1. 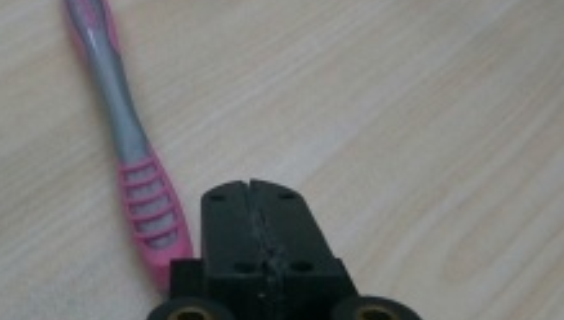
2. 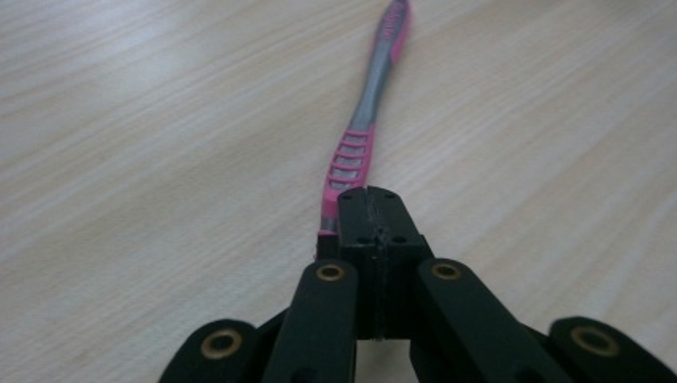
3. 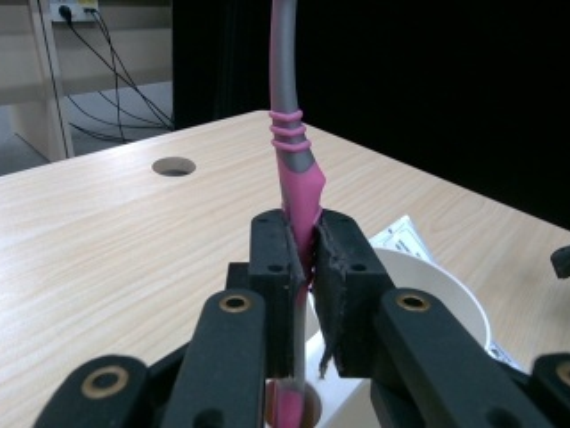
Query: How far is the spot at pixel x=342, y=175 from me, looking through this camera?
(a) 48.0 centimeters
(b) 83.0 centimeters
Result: (a)
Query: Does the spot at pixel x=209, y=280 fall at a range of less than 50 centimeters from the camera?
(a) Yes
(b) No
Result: (a)
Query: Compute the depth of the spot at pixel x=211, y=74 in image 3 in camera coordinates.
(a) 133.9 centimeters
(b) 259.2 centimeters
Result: (a)
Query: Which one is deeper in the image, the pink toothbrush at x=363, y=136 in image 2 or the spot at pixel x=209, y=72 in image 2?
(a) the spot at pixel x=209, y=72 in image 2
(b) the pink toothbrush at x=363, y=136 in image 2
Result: (a)
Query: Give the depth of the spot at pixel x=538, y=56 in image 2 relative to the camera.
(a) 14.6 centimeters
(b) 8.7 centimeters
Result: (a)
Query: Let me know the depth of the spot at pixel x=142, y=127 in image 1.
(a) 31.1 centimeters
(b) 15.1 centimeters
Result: (b)
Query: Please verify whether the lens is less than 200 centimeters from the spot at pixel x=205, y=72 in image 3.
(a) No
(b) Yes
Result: (b)
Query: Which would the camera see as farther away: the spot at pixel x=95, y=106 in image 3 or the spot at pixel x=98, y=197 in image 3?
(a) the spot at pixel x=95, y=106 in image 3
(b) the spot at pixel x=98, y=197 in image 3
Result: (a)
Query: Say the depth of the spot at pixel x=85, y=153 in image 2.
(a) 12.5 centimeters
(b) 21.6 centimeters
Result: (a)
